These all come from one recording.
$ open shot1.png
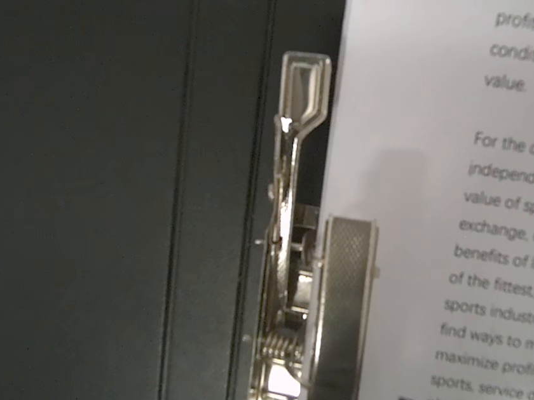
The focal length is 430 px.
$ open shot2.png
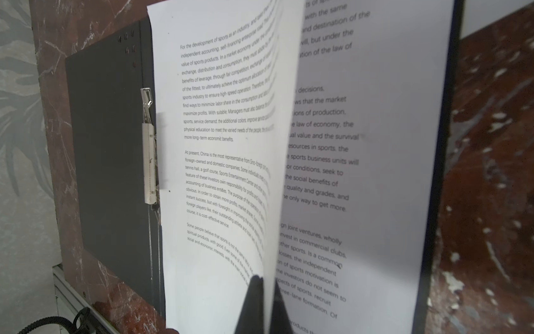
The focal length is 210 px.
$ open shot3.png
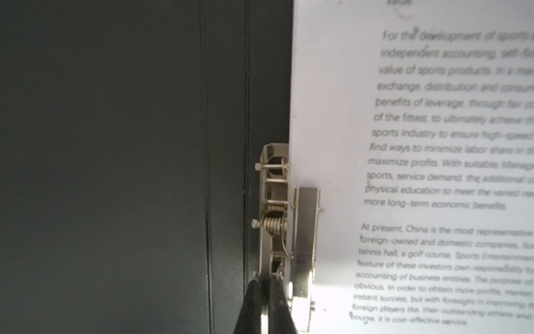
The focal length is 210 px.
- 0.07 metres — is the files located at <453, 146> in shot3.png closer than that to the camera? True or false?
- False.
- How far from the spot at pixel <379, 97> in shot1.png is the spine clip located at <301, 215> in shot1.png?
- 0.033 metres.
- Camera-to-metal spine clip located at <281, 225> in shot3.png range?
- 0.092 metres.
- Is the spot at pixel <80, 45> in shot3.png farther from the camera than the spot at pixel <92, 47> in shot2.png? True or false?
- False.
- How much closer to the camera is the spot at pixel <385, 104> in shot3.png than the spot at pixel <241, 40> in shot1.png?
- 0.024 metres.
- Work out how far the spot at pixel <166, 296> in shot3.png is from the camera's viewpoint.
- 0.128 metres.
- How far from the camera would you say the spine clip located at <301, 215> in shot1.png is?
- 0.109 metres.
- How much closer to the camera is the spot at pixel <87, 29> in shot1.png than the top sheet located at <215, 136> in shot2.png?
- 0.053 metres.
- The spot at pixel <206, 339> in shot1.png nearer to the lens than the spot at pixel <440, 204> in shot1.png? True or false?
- False.
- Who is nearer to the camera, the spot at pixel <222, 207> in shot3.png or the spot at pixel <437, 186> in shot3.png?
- The spot at pixel <437, 186> in shot3.png.
